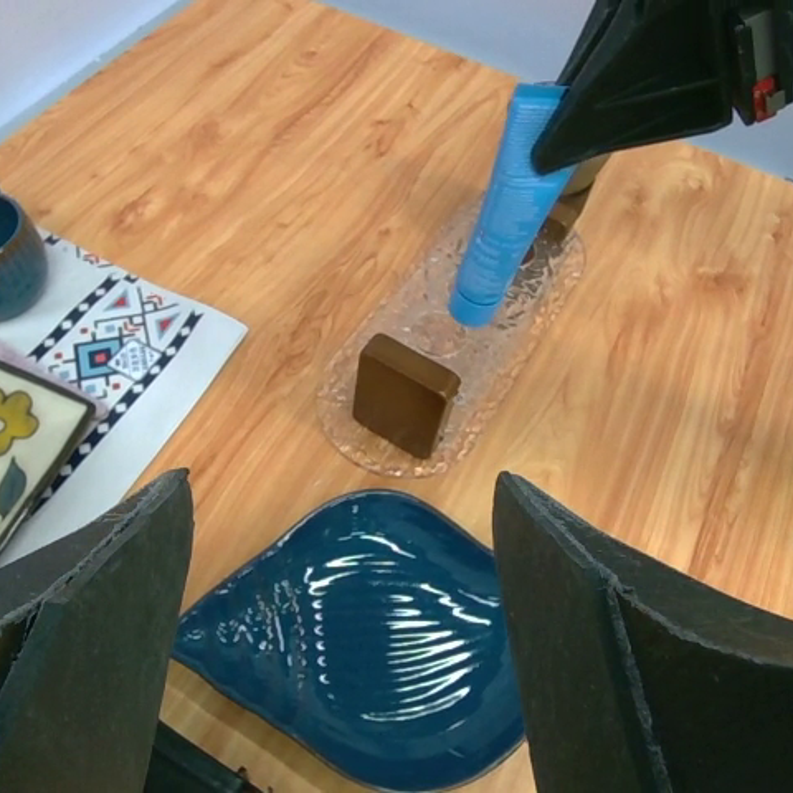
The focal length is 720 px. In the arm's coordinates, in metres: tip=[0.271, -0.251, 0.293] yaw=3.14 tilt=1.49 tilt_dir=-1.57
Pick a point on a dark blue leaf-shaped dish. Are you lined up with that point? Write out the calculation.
Dark blue leaf-shaped dish: at (379, 636)
Where the gripper would land if lowered vertically: (339, 722)
Offset right in the image ~ 0.021 m
Offset up in the image ~ 0.044 m
Image right, in the arm's axes = (cos(yaw), sin(yaw)) = (cos(3.14), sin(3.14)) = (-1.000, 0.002)
Image up, in the arm's axes = (-sin(yaw), cos(yaw)) = (-0.002, -1.000)
Move = offset right * image right + offset up * image up = 0.021 * (-1.000, 0.002) + 0.044 * (-0.002, -1.000) = (-0.021, -0.044) m
Target = tip + move = (0.271, -0.251) + (-0.021, -0.044) = (0.250, -0.295) m
Distance to move = sqrt((-0.021)**2 + (-0.044)**2) = 0.049 m
Lined up (within 0.02 m)? 0.049 >= 0.02, so no
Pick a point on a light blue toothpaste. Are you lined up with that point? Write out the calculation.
Light blue toothpaste: at (508, 207)
Where the gripper would land if lowered vertically: (339, 722)
Offset right in the image ~ 0.079 m
Offset up in the image ~ 0.201 m
Image right, in the arm's axes = (cos(yaw), sin(yaw)) = (cos(3.14), sin(3.14)) = (-1.000, 0.002)
Image up, in the arm's axes = (-sin(yaw), cos(yaw)) = (-0.002, -1.000)
Move = offset right * image right + offset up * image up = 0.079 * (-1.000, 0.002) + 0.201 * (-0.002, -1.000) = (-0.079, -0.201) m
Target = tip + move = (0.271, -0.251) + (-0.079, -0.201) = (0.192, -0.452) m
Distance to move = sqrt((-0.079)**2 + (-0.201)**2) = 0.216 m
Lined up (within 0.02 m)? 0.216 >= 0.02, so no
